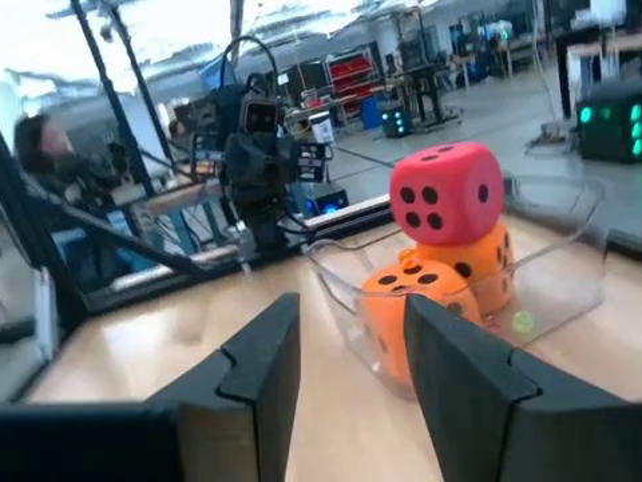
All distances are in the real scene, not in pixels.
I'm wondering how far the spot at (268,206) is from the spot at (367,54). Answer: About 5.14 meters
I'm wondering how far the spot at (534,212) is from the spot at (269,380). Answer: About 0.64 meters
I'm wondering how far the spot at (595,114) is from the spot at (111,78). Answer: About 3.32 meters
